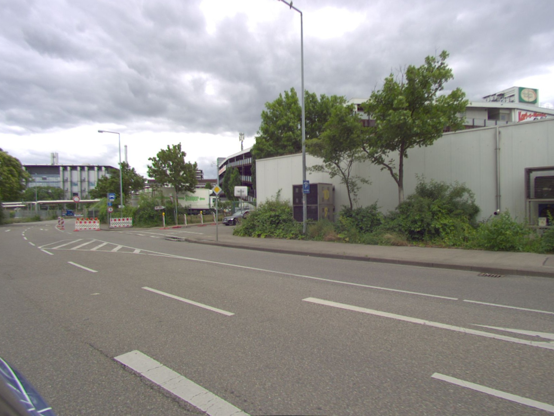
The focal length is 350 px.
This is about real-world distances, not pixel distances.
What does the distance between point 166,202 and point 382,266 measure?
108 feet

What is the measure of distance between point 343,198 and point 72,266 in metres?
12.9

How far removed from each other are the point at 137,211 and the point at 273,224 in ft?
78.9

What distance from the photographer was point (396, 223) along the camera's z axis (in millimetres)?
13629

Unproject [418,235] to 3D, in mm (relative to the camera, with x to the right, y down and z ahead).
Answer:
(5453, 1037, 13077)

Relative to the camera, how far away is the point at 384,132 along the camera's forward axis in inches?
499

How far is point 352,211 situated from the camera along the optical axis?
631 inches

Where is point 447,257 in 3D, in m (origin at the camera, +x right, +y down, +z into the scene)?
(5.03, 1.41, 10.01)

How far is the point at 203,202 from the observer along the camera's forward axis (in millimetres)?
45388

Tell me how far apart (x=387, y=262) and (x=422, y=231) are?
3.86 meters

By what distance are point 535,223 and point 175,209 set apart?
109ft

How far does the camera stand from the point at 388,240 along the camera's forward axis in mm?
13425

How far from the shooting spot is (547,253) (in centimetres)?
974

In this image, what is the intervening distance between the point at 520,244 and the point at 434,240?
269 cm

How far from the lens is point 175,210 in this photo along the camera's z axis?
125 feet

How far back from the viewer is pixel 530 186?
42.8 feet

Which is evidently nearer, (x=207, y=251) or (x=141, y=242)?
(x=207, y=251)

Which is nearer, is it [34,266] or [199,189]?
[34,266]

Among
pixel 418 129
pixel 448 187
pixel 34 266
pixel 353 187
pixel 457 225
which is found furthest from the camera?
pixel 353 187

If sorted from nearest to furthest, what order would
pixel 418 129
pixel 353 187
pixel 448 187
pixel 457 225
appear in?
pixel 418 129, pixel 457 225, pixel 448 187, pixel 353 187

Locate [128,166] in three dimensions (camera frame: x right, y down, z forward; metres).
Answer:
(-20.36, -5.53, 48.30)

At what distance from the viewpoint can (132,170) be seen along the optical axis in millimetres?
48519

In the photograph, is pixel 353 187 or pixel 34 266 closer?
pixel 34 266
